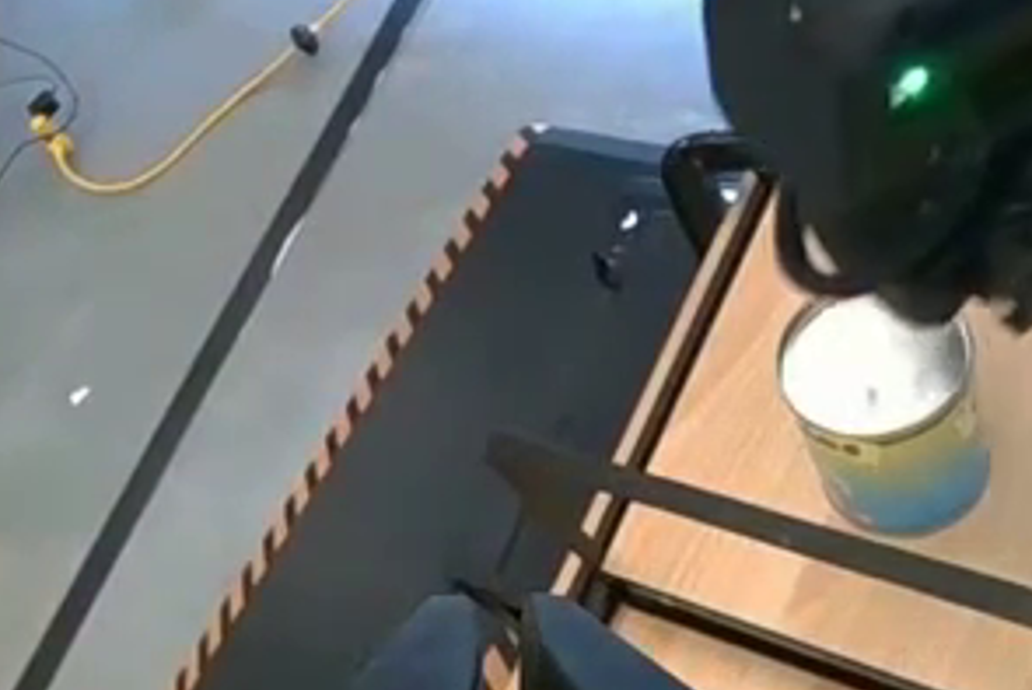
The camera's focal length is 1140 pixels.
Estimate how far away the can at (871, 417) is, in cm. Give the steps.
True size ≈ 5.9 cm
Edge pixels: (801, 428), (970, 402)
Size in the image = √((970 − 801)² + (428 − 402)²) = 171 px
Depth = focal length × true size / size in the image = 1140 × 5.9 / 171 = 39.3 cm
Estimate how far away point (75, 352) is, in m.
2.299
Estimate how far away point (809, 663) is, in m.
0.508
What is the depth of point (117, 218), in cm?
242.8
